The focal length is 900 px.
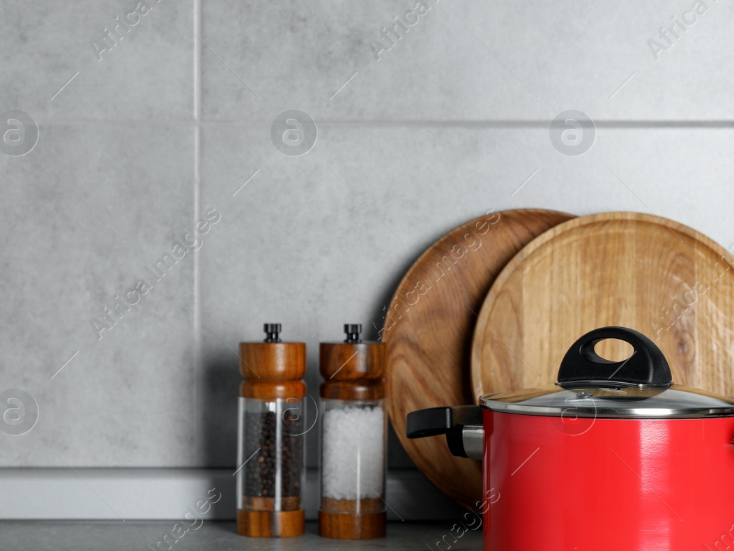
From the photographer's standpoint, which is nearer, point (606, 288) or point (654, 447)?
point (654, 447)

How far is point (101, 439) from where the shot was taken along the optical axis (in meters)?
1.09

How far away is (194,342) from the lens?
3.58 feet

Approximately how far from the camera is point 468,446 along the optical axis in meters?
0.82

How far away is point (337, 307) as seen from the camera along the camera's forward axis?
3.53 feet

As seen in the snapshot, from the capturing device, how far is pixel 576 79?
3.48 ft

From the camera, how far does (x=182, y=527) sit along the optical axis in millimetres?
1025

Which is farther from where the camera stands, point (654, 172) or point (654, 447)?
point (654, 172)

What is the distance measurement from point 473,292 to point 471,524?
0.26 meters

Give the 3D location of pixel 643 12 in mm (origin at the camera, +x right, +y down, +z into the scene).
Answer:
(330, -314, 1059)

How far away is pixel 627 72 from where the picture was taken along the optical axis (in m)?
1.06

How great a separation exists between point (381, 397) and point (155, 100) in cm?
45

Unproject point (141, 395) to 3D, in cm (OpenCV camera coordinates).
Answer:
(-27, 14, 109)

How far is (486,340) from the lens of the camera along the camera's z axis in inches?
39.2

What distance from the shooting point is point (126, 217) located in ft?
3.61

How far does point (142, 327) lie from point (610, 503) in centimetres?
61

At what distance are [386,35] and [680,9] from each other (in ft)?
1.16

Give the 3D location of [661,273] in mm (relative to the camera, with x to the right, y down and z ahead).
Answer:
(329, -2, 992)

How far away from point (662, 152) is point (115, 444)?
2.41 ft

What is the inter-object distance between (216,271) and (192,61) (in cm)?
25

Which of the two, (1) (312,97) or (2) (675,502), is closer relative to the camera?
(2) (675,502)
